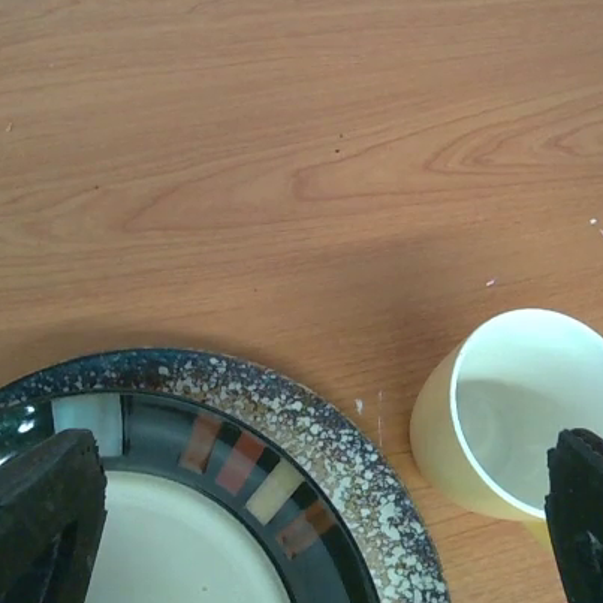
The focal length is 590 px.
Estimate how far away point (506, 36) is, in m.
0.454
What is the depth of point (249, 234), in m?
0.356
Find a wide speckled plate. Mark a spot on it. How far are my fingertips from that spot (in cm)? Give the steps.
Where the fingertips would meet: pixel (326, 464), depth ≈ 9.5 cm
Wide speckled plate: pixel (208, 421), depth ≈ 24.2 cm
Forward = object depth - fingertip depth = 24.2 - 9.5 = 14.7 cm
Right of the fingertips ≈ -4.7 cm
Down from the fingertips ≈ 3.6 cm
Straight-line distance = sqrt(forward^2 + right^2 + down^2) = sqrt(14.7^2 + (-4.7)^2 + 3.6^2) = 15.8 cm
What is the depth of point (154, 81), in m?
0.394
